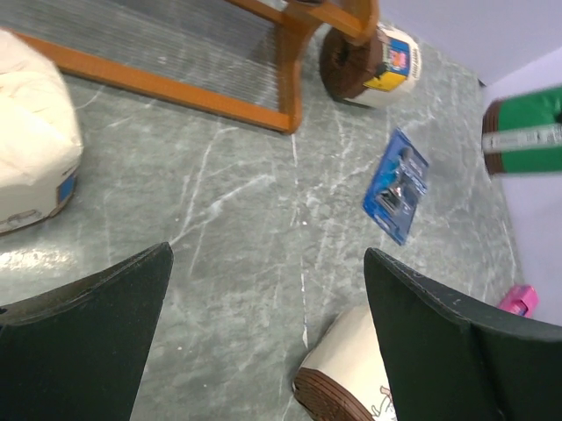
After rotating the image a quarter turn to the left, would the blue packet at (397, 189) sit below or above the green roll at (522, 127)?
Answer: below
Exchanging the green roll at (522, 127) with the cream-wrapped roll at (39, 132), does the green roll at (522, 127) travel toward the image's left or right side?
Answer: left
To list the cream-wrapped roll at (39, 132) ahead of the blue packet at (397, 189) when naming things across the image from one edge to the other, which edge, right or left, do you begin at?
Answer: left
